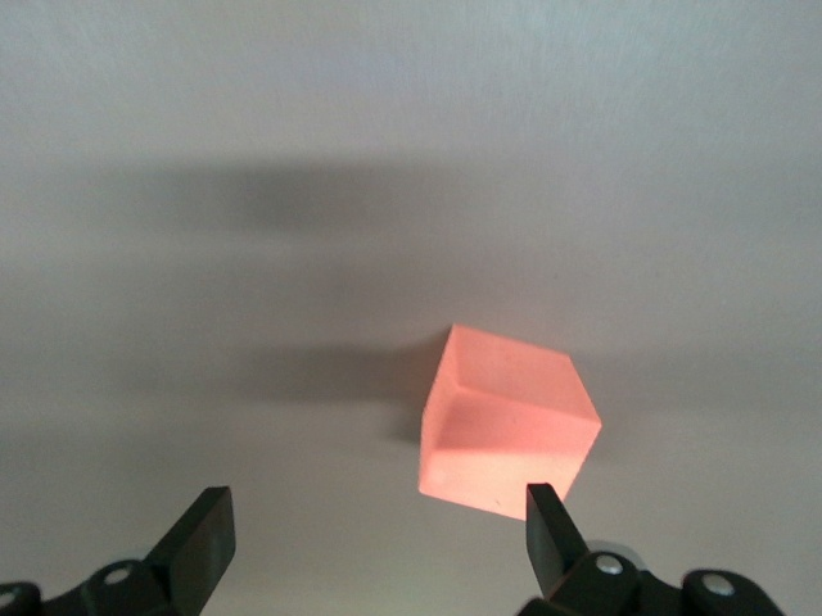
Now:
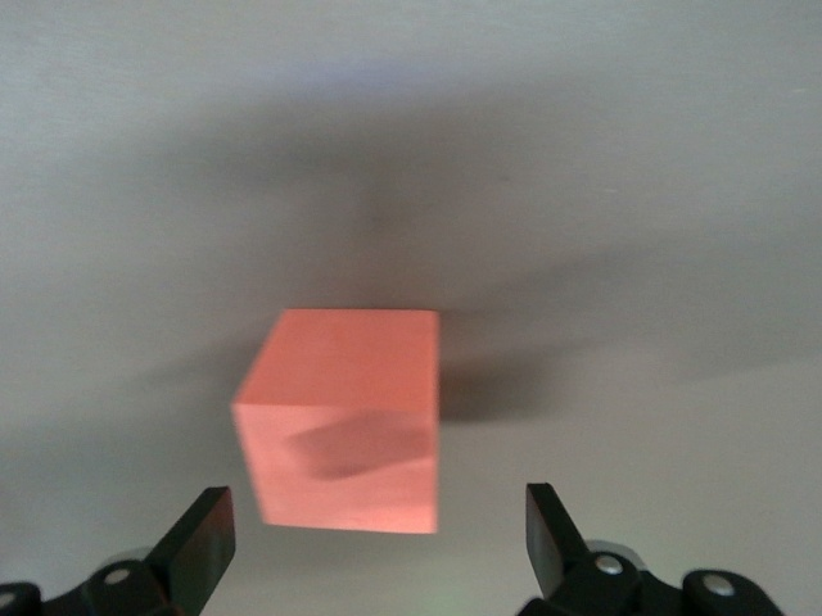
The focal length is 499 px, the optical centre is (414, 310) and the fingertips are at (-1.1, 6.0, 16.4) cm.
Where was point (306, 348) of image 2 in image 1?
[484, 358]
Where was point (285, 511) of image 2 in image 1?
[442, 483]
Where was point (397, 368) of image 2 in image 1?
[560, 391]
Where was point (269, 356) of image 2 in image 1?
[457, 355]
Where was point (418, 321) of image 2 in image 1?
[560, 361]
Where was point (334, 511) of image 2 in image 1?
[486, 490]
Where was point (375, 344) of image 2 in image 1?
[537, 369]
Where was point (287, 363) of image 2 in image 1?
[475, 365]
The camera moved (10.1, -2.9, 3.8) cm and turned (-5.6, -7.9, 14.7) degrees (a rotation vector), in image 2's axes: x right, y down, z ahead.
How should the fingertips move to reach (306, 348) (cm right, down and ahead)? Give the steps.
In image 1: (484, 358)
Lens distortion: small
Without the rotation = (484, 358) rotated by (5.6, 7.9, -14.7) degrees = (559, 281)
Disparity in x = 559 − 306 = 253 px
Pixels from centre = 559 − 414 = 145 px
Depth = (focal length × move right − pixels from centre × move ahead) / disparity = (499 × 10.1 − 145 × 3.8) / 253 = (5039.9 − 551) / 253 = 4488.9 / 253 = 17.7 cm
Right of the camera = (x − centre x) × depth / focal length = (306 − 414) × 17.7 / 499 = -3.8 cm
Down from the camera = (y − centre y) × depth / focal length = (348 − 310) × 17.7 / 499 = 1.3 cm
Offset = (right, down, depth) − fingertips = (-3.8, 1.3, 17.7) − (-1.1, 6.0, 16.4) = (-2.7, -4.7, 1.3) cm
Between the fingers? no
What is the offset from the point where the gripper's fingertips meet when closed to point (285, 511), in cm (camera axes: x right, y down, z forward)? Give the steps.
In image 1: (442, 483)
Lens distortion: small
Without the rotation = (442, 483) rotated by (5.6, 7.9, -14.7) degrees = (547, 412)
Disparity in x = 547 − 285 = 262 px
Pixels from centre = 547 − 414 = 133 px
Depth = (focal length × move right − pixels from centre × move ahead) / disparity = (499 × 10.1 − 133 × 3.8) / 262 = (5039.9 − 505.4) / 262 = 4534.5 / 262 = 17.3 cm
Right of the camera = (x − centre x) × depth / focal length = (285 − 414) × 17.3 / 499 = -4.5 cm
Down from the camera = (y − centre y) × depth / focal length = (511 − 310) × 17.3 / 499 = 7.0 cm
Offset = (right, down, depth) − fingertips = (-4.5, 7.0, 17.3) − (-1.1, 6.0, 16.4) = (-3.4, 1.0, 0.9) cm
Between the fingers? maybe
